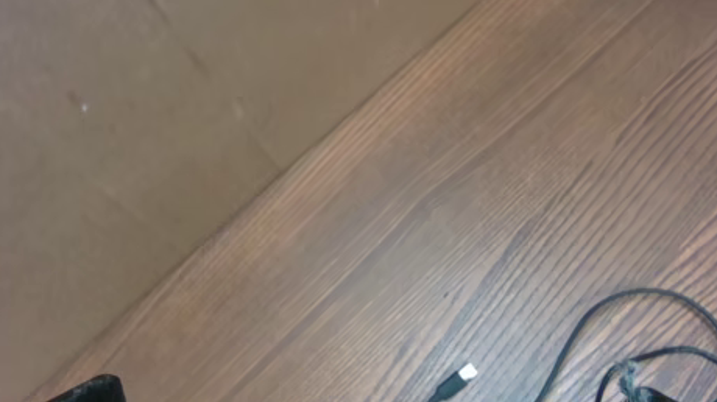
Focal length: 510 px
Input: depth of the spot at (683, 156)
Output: 49.3 centimeters.
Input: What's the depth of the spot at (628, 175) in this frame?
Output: 49.9 centimeters.
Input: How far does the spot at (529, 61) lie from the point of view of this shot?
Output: 60.0 centimeters.
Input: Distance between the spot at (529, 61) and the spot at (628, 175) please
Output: 18.5 centimeters.
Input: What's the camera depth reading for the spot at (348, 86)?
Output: 60.8 centimeters.
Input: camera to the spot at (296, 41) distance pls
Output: 52.5 centimeters.
